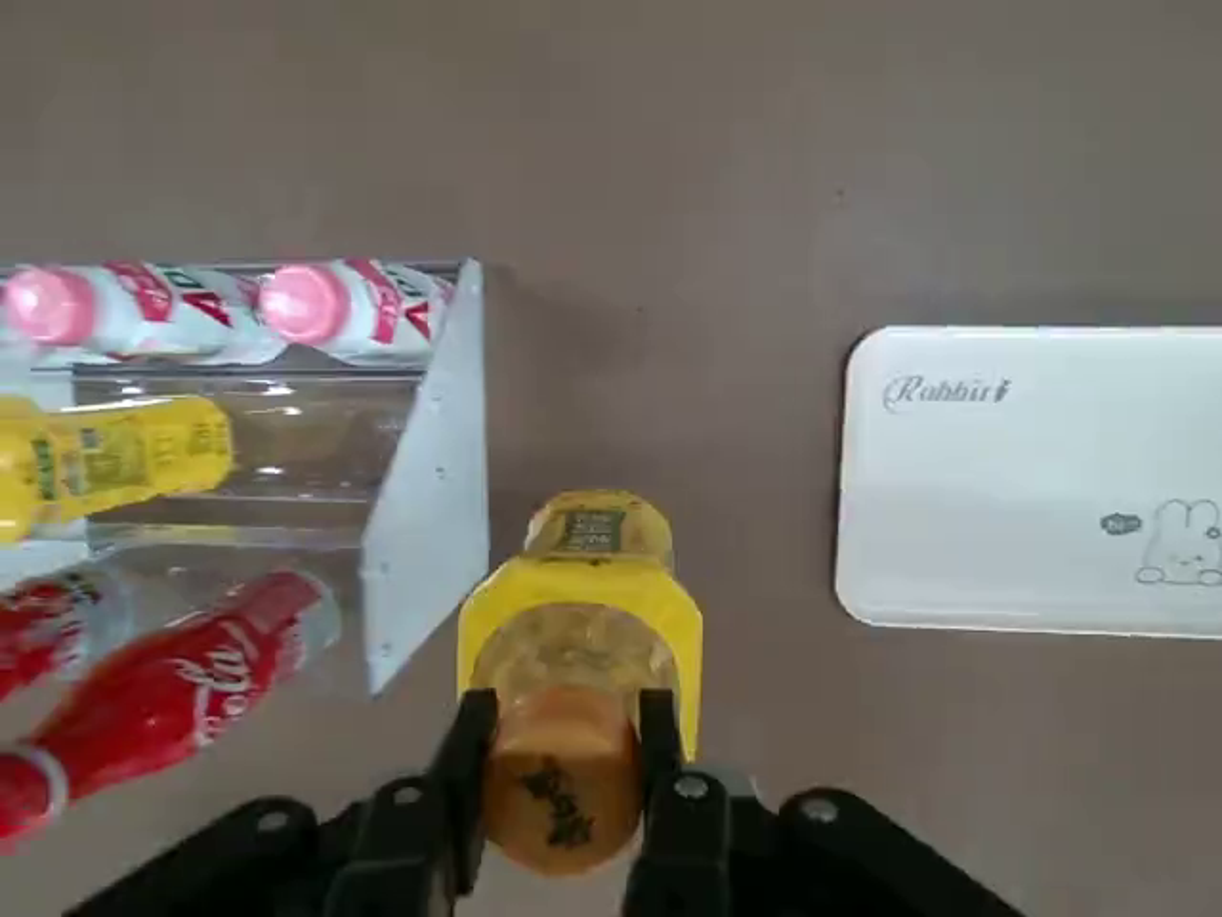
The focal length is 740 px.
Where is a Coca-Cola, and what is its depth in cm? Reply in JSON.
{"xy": [159, 698], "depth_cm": 28.6}
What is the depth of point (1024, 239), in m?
0.511
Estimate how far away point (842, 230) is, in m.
0.523
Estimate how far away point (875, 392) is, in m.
0.535
